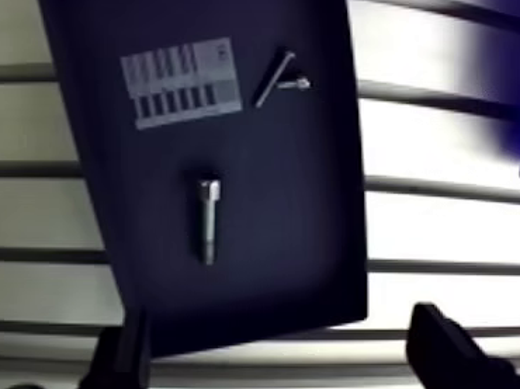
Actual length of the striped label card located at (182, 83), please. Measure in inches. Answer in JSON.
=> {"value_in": 2.0}
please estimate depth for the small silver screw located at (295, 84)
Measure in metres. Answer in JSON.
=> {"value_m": 0.235}
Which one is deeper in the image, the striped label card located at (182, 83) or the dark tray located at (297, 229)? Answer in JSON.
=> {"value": "dark tray"}
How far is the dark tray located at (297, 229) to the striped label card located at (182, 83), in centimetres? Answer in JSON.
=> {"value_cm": 9.7}
